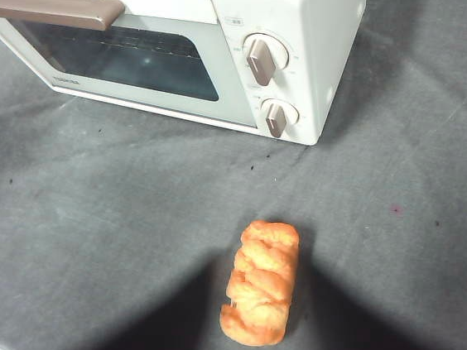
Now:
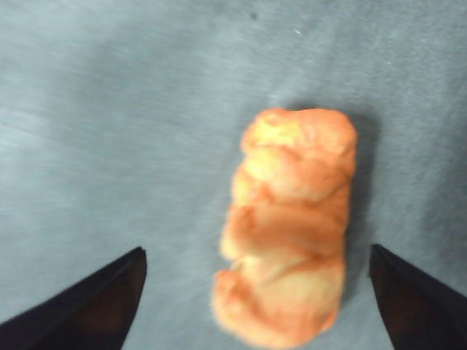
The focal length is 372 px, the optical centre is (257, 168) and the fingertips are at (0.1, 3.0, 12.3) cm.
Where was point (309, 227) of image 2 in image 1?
[271, 282]
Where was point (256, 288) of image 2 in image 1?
[242, 314]
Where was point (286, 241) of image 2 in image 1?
[259, 289]
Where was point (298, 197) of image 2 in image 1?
[267, 267]
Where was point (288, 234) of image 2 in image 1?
[260, 286]
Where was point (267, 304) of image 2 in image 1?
[247, 321]
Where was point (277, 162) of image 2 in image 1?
[258, 248]
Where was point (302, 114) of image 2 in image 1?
[273, 225]
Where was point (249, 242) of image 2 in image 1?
[240, 289]
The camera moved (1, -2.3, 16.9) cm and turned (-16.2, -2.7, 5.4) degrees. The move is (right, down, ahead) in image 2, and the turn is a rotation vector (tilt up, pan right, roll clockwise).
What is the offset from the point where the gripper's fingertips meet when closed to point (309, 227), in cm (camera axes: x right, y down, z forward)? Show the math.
Match in image 1: (271, 282)
Lens distortion: small
Corrected for the turn = (271, 282) rotated by (16.2, 2.7, -5.4) degrees = (293, 171)
Disparity in y = 171 - 227 = -56 px
Pixels from centre = 171 - 168 = 3 px
Depth = (focal length * move down - pixels from centre * move ahead) / disparity = (372 * (-2.3) - 3 * 16.9) / (-56) = (-855.6 - 50.7) / (-56) = -906.3 / (-56) = 16.2 cm
Right of the camera = (x - centre x) * depth / focal length = (309 - 257) * 16.2 / 372 = 2.3 cm
Down from the camera = (y - centre y) * depth / focal length = (227 - 168) * 16.2 / 372 = 2.6 cm
From the fingertips = (right, down, depth) - fingertips = (2.3, 2.6, 16.2) - (0.1, 3.0, 12.3) = (2.2, -0.4, 3.9) cm
Between the fingers? no
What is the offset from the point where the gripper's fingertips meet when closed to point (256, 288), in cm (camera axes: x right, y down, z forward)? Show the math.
Match in image 1: (242, 314)
Lens distortion: small
Corrected for the turn = (242, 314) rotated by (16.2, 2.7, -5.4) degrees = (268, 202)
Disparity in y = 202 - 288 = -86 px
Pixels from centre = 202 - 168 = 34 px
Depth = (focal length * move down - pixels from centre * move ahead) / disparity = (372 * (-2.3) - 34 * 16.9) / (-86) = (-855.6 - 574.6) / (-86) = -1430.2 / (-86) = 16.6 cm
Right of the camera = (x - centre x) * depth / focal length = (256 - 257) * 16.6 / 372 = 0.0 cm
Down from the camera = (y - centre y) * depth / focal length = (288 - 168) * 16.6 / 372 = 5.4 cm
From the fingertips = (right, down, depth) - fingertips = (0.0, 5.4, 16.6) - (0.1, 3.0, 12.3) = (-0.1, 2.4, 4.3) cm
Between the fingers? no
